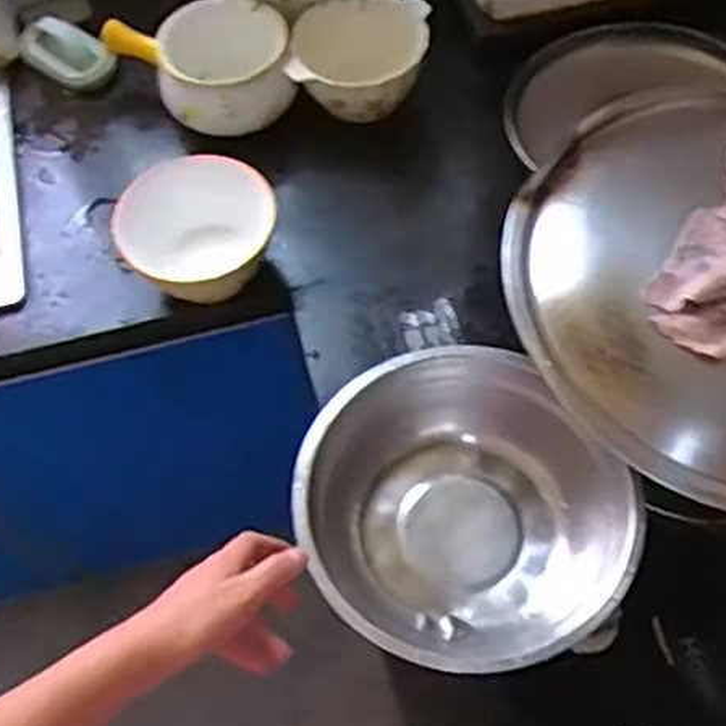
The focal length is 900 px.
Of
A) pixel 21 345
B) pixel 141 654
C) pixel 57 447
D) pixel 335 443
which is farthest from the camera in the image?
pixel 57 447

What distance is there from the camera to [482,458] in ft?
2.28

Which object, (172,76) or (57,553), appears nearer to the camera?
(172,76)

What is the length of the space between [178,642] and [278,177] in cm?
53.0

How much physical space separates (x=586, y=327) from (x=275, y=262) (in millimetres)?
331

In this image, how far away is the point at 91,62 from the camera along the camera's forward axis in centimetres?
87.8

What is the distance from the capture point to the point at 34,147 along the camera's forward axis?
870 mm

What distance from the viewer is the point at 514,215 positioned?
61.1cm

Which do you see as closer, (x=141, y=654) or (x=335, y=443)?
(x=141, y=654)

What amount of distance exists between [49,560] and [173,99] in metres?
0.70

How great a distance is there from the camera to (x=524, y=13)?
862 mm

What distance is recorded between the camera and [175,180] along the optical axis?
75.7cm

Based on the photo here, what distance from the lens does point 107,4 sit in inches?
38.49

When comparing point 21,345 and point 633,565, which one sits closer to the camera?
point 633,565

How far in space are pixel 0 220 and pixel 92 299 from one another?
0.12m

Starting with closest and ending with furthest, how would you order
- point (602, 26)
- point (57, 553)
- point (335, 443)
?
1. point (335, 443)
2. point (602, 26)
3. point (57, 553)

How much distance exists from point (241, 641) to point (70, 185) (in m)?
0.50

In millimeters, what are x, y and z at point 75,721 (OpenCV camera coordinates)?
(-147, 184, 459)

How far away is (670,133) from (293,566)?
0.40m

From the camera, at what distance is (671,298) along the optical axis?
22.13 inches

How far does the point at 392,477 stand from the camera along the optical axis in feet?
2.26

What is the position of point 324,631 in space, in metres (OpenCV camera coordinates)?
(-0.056, 0.389, 1.295)

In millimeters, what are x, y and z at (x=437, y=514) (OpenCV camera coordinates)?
(56, 115, 677)
